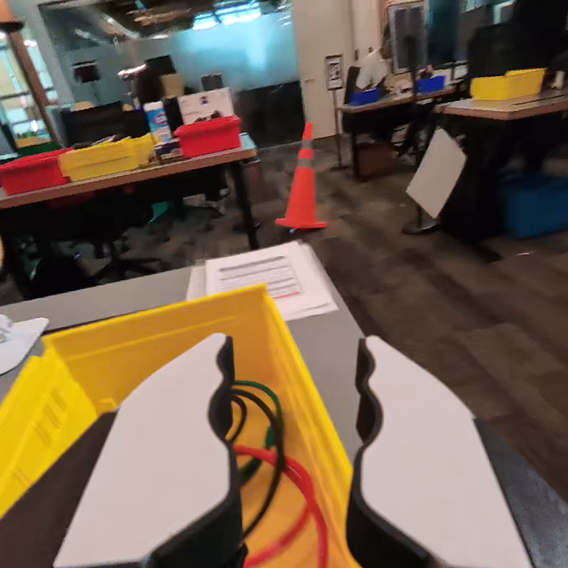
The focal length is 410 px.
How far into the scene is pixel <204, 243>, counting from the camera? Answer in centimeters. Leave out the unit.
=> 344.7
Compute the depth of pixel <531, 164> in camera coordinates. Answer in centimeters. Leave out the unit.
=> 270.1
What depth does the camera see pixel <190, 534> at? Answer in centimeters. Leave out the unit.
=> 6.0
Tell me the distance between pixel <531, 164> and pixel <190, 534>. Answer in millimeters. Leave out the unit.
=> 3158
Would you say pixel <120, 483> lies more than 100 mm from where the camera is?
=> No
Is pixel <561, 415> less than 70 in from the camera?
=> Yes
